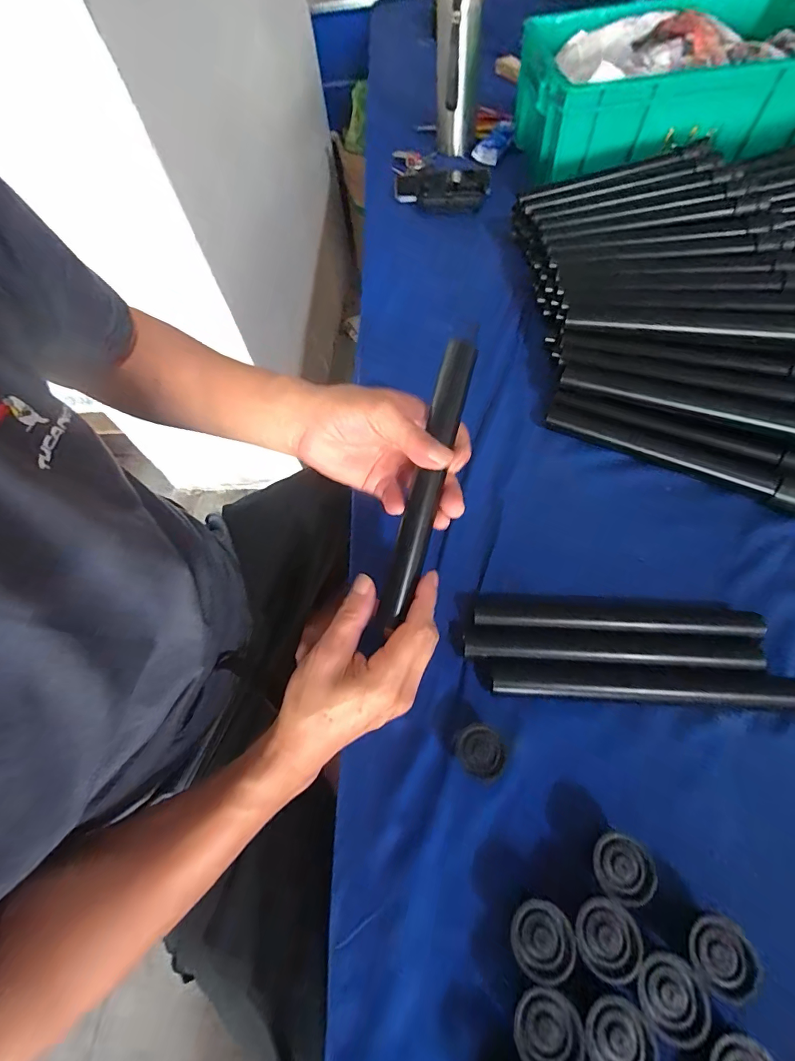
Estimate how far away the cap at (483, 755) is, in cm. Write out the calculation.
Edge pixels: (479, 723), (480, 779)
Real span ≈ 4.0 cm
Apparent span = √((480 − 479)² + (779 − 723)²) = 56 px
Focal length ≈ 420 px
Distance from the camera = focal length × real span ÷ apparent span = 420 × 4.0 ÷ 56 = 30.0 cm
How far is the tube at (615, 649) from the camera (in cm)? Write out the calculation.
Edge pixels: (464, 642), (763, 653)
Real span ≈ 23.6 cm
Apparent span = √((763 − 464)² + (653 − 642)²) = 299 px
Distance from the camera = focal length × real span ÷ apparent span = 420 × 23.6 ÷ 299 = 33.2 cm
